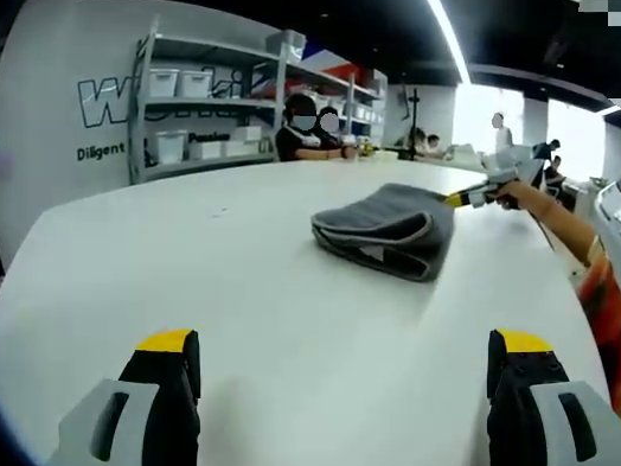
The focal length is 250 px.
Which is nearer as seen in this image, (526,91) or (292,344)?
(292,344)

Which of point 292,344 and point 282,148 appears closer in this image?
point 292,344

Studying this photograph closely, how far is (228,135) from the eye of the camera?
280.8 centimetres

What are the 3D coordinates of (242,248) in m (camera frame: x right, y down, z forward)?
(-0.088, 0.020, 0.318)

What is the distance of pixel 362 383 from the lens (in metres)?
0.134

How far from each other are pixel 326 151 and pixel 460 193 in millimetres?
1180

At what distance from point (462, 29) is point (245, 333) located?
15.170ft

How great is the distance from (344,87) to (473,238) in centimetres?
402.3

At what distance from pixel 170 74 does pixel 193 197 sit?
1725 millimetres

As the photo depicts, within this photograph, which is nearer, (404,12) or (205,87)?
(205,87)

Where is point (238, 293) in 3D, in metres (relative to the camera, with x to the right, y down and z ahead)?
(-0.068, 0.056, 0.225)

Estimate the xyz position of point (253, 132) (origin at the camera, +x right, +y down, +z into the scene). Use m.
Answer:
(-0.622, -1.036, 2.435)

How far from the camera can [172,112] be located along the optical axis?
2137 mm

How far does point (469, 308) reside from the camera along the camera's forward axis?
0.630 feet

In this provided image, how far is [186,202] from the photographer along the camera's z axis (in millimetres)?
538

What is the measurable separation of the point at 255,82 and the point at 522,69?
17.206 ft

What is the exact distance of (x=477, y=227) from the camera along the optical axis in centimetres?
40.7

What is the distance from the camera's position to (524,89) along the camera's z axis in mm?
3533

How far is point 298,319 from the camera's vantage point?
19.4cm

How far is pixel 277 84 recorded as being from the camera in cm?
236.4

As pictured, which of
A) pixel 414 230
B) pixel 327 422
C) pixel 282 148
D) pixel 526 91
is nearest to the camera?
pixel 327 422

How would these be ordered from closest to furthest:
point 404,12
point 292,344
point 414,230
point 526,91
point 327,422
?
point 327,422
point 292,344
point 414,230
point 404,12
point 526,91

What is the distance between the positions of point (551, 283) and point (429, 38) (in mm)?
4545
